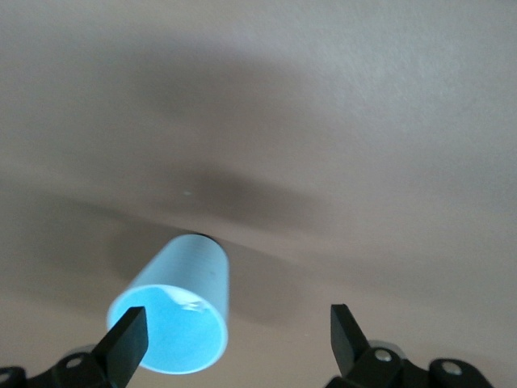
> Compute the x-y correction (end-effector frame, no approach) needed to point the gripper at the cup.
Left 3.6cm, up 0.0cm
> Estimate how much forward motion is left before the fingertips draw level with the cup.
2.5cm
